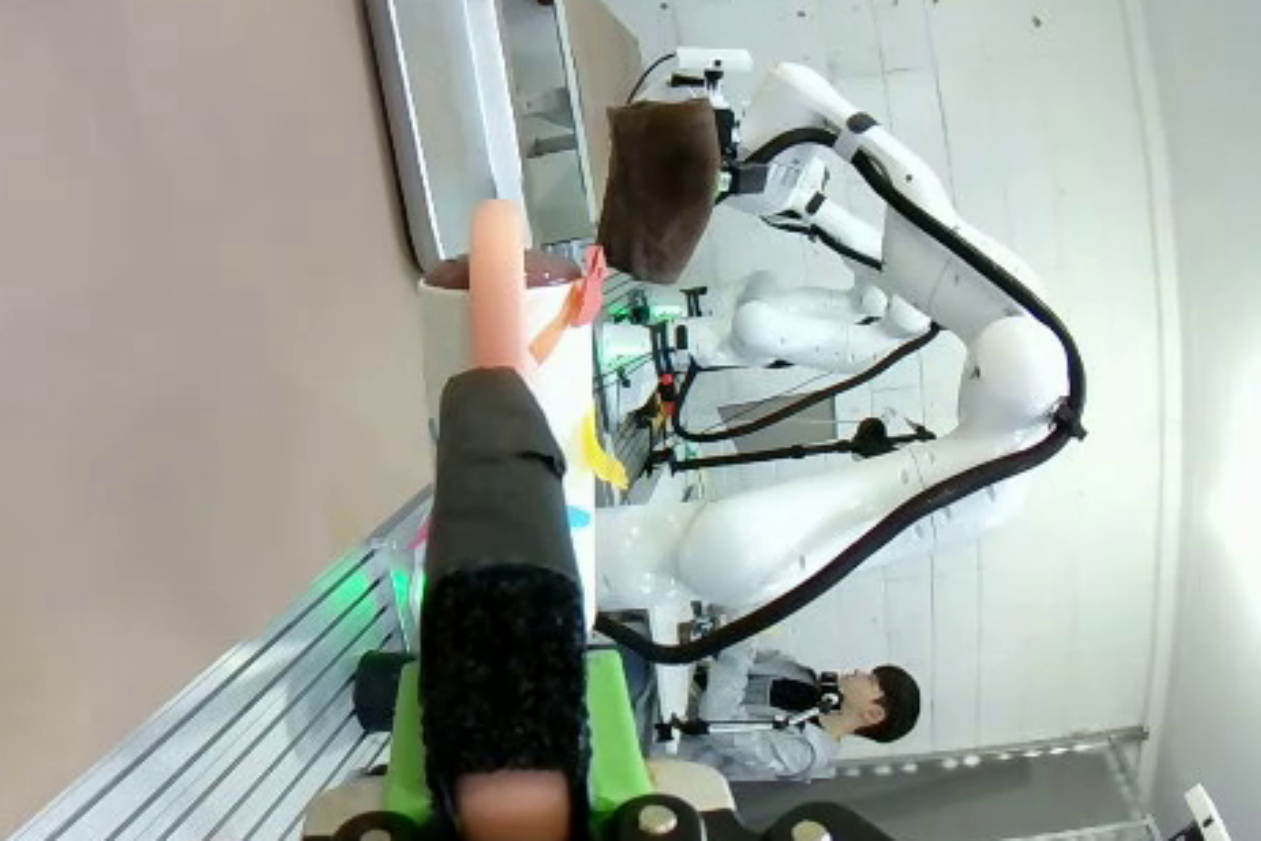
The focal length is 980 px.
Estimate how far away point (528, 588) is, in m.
0.110
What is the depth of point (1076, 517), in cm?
385.8
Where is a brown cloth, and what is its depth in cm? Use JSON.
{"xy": [661, 187], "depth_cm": 80.6}
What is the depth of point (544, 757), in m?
0.111
